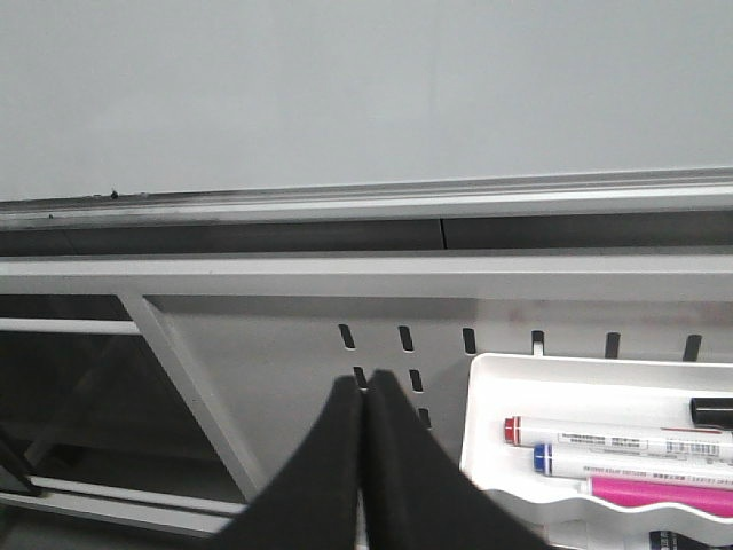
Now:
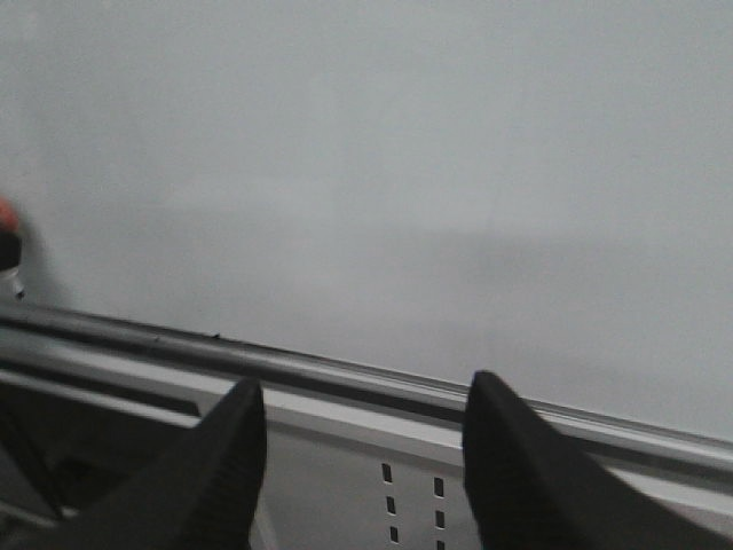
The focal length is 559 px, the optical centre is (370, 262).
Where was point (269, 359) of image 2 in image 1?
[179, 208]
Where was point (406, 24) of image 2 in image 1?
out of view
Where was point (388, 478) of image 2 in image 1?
[350, 342]
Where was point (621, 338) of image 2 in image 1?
[579, 55]
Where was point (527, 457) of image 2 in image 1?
on the gripper
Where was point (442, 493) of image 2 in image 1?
[411, 346]
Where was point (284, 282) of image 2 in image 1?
[167, 89]
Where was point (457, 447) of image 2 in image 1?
[413, 272]
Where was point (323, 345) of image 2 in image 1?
[235, 173]
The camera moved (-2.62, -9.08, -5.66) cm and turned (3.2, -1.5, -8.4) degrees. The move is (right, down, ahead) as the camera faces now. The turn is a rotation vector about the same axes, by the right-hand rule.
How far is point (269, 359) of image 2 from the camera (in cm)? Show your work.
Match in image 1: (179, 208)
Lens distortion: small
Corrected for the turn = (179, 208) rotated by (-3.2, 1.5, 8.4) degrees = (204, 214)
Shift in y = 214 - 359 = -145 px
Pixels from centre = 214 - 262 = -48 px
Depth = (focal length * move down - pixels from centre * move ahead) / shift = (559 * (-9.08) - (-48) * (-5.66)) / (-145) = (-5075.72 - 271.68) / (-145) = -5347.4 / (-145) = 36.9 cm
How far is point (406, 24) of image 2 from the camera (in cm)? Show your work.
Match in image 1: out of view, so can't triangulate
Depth by eye ~ 22.4 cm
